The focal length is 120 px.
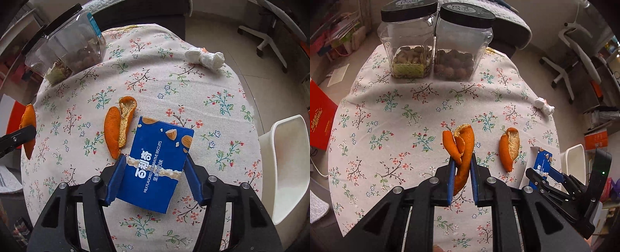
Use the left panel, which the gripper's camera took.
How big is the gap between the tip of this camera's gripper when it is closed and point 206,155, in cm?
6.8

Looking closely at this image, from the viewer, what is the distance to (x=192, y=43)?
57.5 centimetres

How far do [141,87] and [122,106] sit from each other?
0.045 metres

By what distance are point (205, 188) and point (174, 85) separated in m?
0.155

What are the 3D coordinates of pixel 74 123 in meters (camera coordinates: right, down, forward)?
(-0.149, -0.005, 0.184)

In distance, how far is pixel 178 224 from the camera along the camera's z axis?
0.119 meters

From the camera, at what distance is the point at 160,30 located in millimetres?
236

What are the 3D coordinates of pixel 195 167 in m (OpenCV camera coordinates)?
(0.034, 0.034, 0.091)

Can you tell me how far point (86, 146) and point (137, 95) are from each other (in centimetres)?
11.6

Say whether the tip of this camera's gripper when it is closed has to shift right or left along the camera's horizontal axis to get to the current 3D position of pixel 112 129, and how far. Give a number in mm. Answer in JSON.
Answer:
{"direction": "left", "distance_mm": 58}

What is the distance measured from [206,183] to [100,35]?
0.336m

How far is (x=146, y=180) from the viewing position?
0.338 ft

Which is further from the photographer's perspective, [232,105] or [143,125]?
[232,105]

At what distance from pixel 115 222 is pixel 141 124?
0.150 metres

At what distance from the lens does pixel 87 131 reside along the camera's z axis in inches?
6.92

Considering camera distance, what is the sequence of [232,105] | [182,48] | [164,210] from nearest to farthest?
[164,210]
[232,105]
[182,48]

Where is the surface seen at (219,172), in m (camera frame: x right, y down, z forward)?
(0.086, 0.061, 0.136)

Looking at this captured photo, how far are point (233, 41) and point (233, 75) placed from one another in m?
0.797

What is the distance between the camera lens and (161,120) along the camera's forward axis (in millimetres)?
167

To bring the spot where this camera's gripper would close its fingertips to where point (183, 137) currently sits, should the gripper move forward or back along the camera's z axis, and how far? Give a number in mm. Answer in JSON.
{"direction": "back", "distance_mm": 21}

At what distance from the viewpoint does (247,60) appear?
0.504 m

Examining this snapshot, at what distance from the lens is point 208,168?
0.457 feet

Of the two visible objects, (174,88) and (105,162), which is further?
(174,88)

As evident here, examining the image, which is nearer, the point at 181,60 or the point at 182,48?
the point at 181,60

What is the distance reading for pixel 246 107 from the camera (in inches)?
6.10

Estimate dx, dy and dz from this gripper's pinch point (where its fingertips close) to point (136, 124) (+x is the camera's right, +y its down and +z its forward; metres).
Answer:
(-0.028, -0.040, 0.039)

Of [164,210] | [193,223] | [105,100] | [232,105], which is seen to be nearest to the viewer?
[164,210]
